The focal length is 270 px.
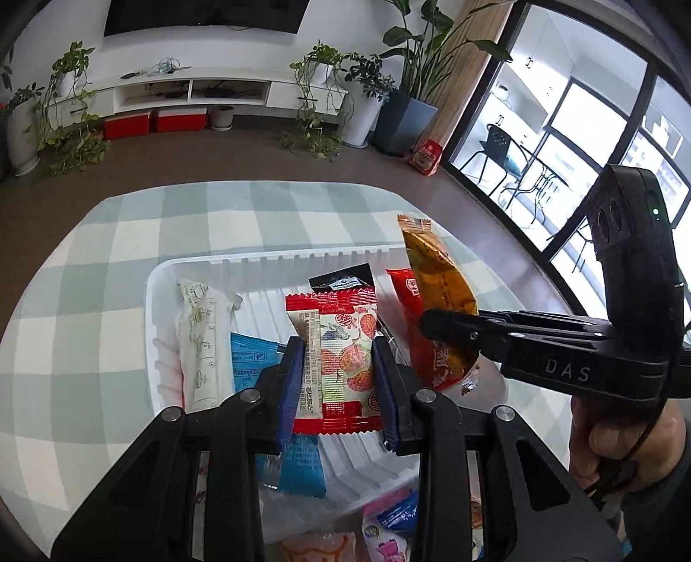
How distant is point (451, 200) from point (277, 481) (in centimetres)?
205.7

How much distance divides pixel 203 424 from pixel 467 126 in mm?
2758

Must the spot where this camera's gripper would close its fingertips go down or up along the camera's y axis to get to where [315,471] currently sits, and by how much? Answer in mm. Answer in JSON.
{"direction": "down", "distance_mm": 82}

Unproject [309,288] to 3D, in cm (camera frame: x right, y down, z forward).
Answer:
(-2.6, 1.1, 24.5)

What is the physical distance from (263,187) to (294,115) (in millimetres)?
1832

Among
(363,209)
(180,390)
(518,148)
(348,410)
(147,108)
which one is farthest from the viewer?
(518,148)

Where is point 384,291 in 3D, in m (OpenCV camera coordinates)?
(0.042, 0.013, 0.234)

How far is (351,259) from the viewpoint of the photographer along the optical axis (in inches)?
10.16

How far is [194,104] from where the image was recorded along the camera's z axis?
4.048 feet

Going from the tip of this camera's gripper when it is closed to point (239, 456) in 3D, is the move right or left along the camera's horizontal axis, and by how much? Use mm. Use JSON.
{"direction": "left", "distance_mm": 25}

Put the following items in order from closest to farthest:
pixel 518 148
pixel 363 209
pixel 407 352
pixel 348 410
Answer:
pixel 348 410 → pixel 407 352 → pixel 363 209 → pixel 518 148

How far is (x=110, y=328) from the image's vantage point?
0.15m

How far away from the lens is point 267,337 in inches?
7.95

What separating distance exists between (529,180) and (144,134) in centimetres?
377.4

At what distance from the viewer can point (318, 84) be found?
138.3 centimetres

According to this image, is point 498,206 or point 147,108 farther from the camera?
point 498,206

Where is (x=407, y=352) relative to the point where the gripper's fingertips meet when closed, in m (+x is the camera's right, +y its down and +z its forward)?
(0.057, 0.026, 0.073)

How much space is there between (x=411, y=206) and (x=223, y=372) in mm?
378

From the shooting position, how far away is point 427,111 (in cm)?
172.2

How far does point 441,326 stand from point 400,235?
22.8cm

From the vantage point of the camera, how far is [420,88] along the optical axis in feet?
5.13

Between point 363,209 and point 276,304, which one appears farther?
point 363,209

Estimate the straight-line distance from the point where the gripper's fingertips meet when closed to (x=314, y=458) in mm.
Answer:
76

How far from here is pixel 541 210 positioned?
244.2cm

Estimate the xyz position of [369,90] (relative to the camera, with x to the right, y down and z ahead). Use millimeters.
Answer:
(217, -1269, 1490)

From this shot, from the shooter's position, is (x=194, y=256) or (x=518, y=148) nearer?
(x=194, y=256)

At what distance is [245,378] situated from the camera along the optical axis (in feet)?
0.48
